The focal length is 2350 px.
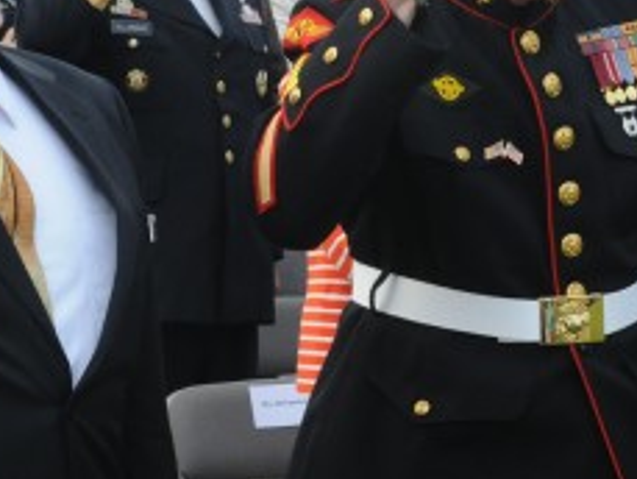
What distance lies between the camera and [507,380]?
3.43 metres

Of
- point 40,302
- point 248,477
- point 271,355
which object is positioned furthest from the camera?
point 271,355

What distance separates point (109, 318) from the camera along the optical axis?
3.22 m

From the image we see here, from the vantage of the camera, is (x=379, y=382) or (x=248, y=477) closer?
(x=379, y=382)

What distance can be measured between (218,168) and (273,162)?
3754 millimetres

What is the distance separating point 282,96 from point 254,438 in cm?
237

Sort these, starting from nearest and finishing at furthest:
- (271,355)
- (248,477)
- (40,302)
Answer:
(40,302)
(248,477)
(271,355)

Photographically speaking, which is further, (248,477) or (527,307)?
(248,477)

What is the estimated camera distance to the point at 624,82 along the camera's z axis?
3558 mm

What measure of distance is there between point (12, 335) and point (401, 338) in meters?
0.67

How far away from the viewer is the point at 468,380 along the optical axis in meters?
3.43

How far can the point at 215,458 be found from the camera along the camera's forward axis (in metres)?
5.67

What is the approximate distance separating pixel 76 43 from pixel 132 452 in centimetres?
352

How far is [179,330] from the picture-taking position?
23.5ft

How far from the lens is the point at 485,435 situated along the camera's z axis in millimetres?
3469

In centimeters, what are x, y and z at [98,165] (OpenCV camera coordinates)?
(-31, -10, 332)

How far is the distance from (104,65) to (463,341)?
3.64 metres

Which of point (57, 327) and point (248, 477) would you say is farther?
point (248, 477)

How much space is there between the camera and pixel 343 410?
3532 millimetres

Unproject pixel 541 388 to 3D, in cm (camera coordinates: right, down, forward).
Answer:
(32, 22, 344)

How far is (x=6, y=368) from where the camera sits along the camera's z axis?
3.04m

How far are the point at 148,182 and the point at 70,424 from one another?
153 inches

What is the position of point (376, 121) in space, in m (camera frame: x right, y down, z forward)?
(0.08, -0.16, 3.25)
